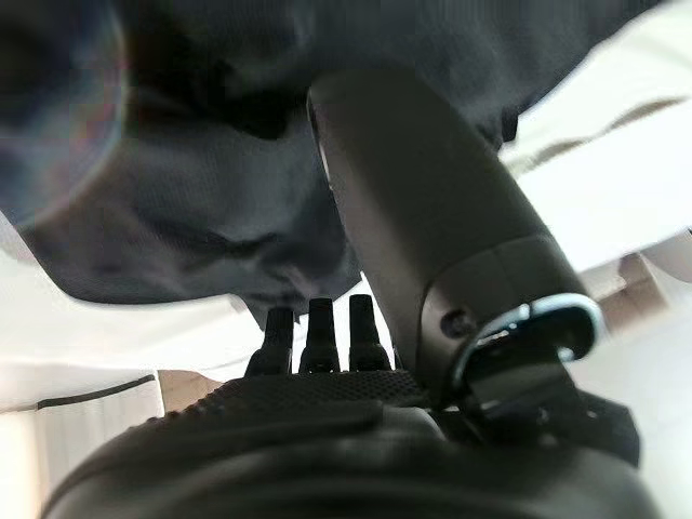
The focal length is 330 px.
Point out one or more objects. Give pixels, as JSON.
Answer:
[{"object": "dark cloth", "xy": [184, 195]}]

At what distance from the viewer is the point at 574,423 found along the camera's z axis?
51 mm

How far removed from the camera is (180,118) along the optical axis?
134mm
